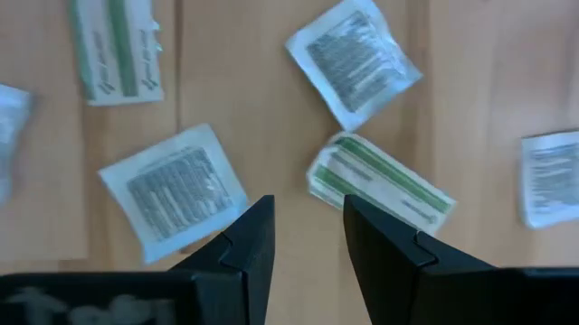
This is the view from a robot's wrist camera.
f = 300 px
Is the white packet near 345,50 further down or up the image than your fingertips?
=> up
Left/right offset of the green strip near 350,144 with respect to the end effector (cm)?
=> right: 2.3 cm
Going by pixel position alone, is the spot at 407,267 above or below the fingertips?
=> below
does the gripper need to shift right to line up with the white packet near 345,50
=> yes
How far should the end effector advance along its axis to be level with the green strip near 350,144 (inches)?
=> 2.3 in
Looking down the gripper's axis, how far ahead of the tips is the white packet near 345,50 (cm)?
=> 6.8 cm
